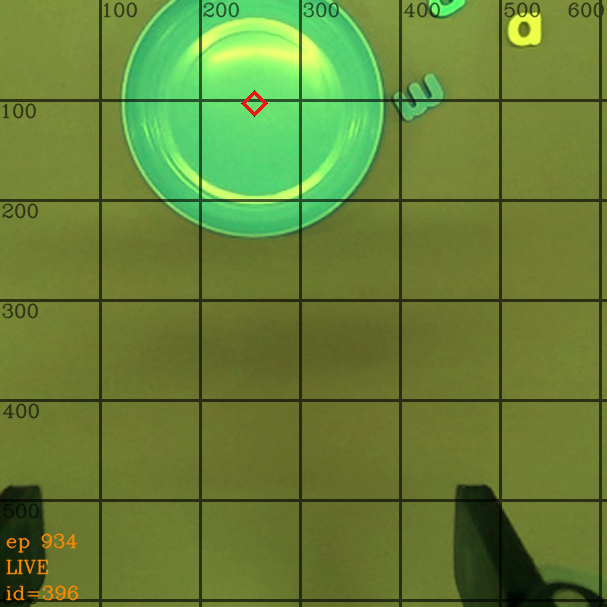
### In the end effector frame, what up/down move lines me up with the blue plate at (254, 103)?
13.2 cm up

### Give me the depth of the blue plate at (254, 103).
around 54.6 cm

